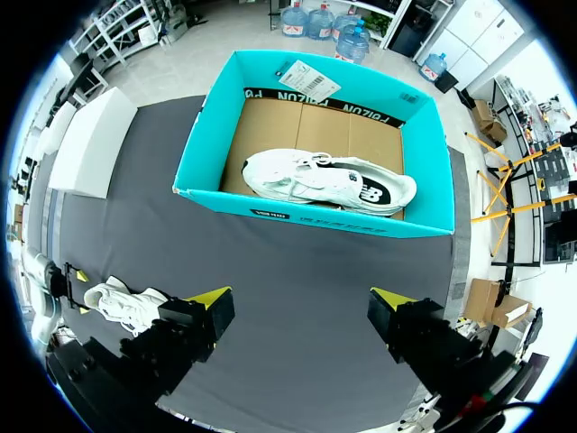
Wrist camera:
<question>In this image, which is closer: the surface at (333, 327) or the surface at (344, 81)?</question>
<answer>The surface at (344, 81)</answer>
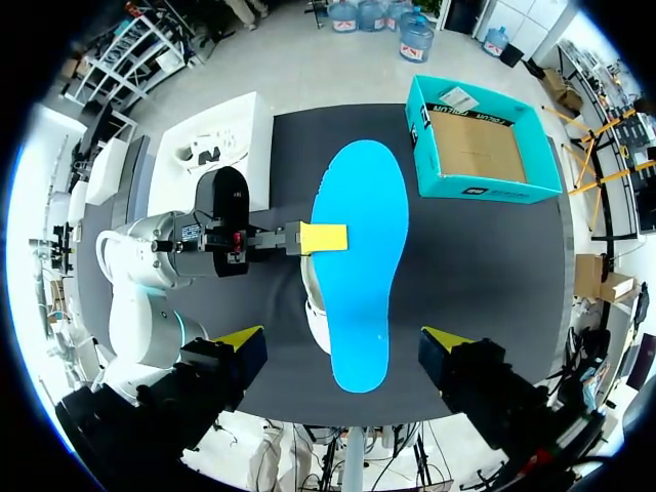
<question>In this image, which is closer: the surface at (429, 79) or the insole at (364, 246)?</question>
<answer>The insole at (364, 246)</answer>
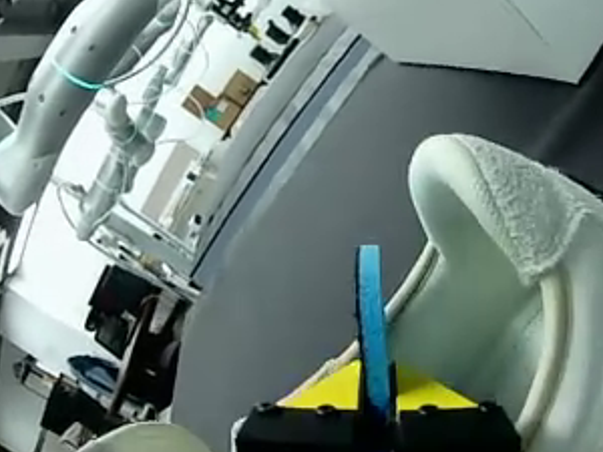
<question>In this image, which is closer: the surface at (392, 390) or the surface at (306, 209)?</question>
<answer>The surface at (392, 390)</answer>
